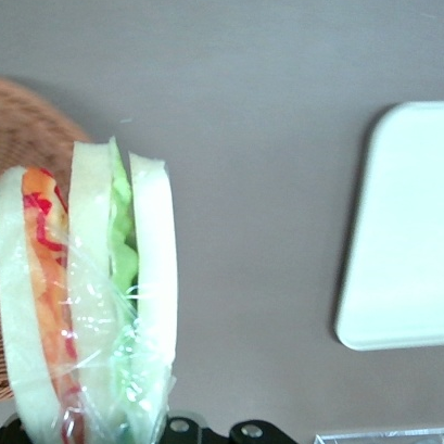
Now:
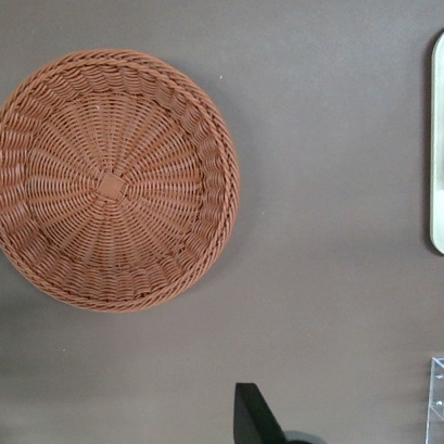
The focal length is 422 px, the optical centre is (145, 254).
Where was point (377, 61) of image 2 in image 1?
[313, 130]
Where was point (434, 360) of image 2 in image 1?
[317, 438]
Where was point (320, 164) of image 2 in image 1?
[234, 239]
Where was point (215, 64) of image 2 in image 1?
[119, 102]
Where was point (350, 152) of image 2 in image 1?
[268, 229]
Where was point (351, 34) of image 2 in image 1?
[289, 92]
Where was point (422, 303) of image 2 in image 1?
[317, 385]
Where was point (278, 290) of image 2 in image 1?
hidden
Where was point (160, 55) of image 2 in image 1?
[44, 78]
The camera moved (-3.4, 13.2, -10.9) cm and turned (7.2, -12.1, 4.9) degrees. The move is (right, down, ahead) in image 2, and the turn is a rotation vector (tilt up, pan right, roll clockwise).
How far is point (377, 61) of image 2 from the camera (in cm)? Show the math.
Match in image 1: (313, 130)
Lens distortion: small
Without the rotation = (313, 130) rotated by (-7.2, 12.1, -4.9) degrees = (409, 157)
Shift in y = 157 − 61 = 96 px
Pixels from centre = 157 − 254 = -97 px
Depth = (focal length × move down − pixels from centre × move ahead) ÷ shift = (422 × 13.2 − (-97) × (-10.9)) ÷ 96 = (5570.4 − 1057.3) ÷ 96 = 4513.1 ÷ 96 = 47.0 cm
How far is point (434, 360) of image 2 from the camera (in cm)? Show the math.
Match in image 1: (317, 438)
Lens distortion: small
Without the rotation = (317, 438) rotated by (-7.2, 12.1, -4.9) degrees = (472, 512)
Shift in y = 512 − 360 = 152 px
Pixels from centre = 512 − 254 = 258 px
Depth = (focal length × move down − pixels from centre × move ahead) ÷ shift = (422 × 13.2 − 258 × (-10.9)) ÷ 152 = (5570.4 − (-2812.2)) ÷ 152 = 8382.6 ÷ 152 = 55.1 cm
